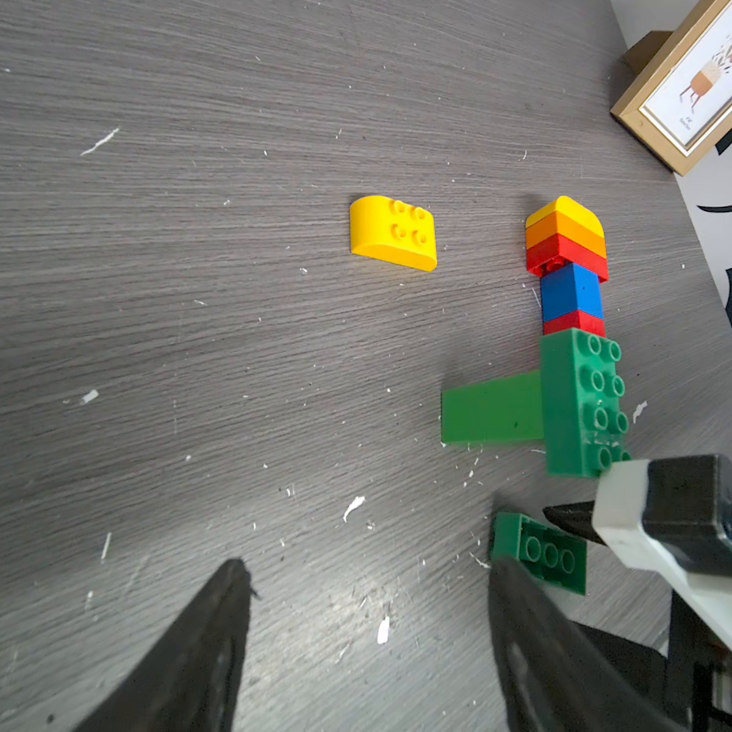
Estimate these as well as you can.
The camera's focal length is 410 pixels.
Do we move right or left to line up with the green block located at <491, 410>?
right
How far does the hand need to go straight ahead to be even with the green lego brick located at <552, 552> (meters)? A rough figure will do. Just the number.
0.11
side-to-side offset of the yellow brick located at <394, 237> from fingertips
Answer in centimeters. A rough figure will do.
right 2
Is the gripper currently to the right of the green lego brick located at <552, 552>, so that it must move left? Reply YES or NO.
NO
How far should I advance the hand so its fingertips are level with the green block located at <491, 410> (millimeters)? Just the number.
127
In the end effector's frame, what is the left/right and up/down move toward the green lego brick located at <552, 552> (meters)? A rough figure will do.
right 0.12, then down 0.13
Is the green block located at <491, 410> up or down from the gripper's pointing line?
down
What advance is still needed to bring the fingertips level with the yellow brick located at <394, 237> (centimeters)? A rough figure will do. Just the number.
19
